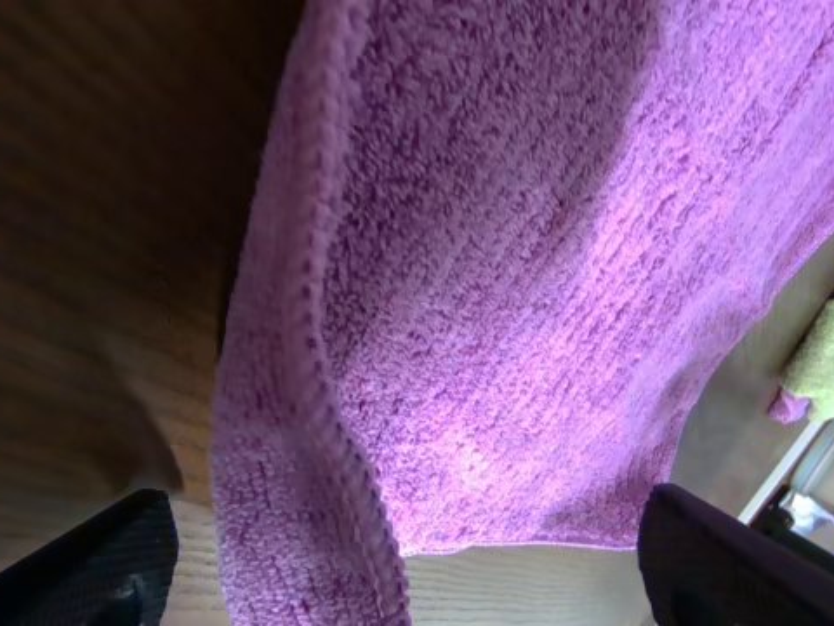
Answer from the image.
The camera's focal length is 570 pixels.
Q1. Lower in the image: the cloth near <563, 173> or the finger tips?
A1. the finger tips

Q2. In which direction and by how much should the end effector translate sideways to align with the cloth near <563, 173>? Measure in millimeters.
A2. right 38

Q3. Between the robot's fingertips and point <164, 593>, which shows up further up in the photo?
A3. the robot's fingertips

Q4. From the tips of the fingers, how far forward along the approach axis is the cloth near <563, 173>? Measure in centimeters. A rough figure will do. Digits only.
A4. 6

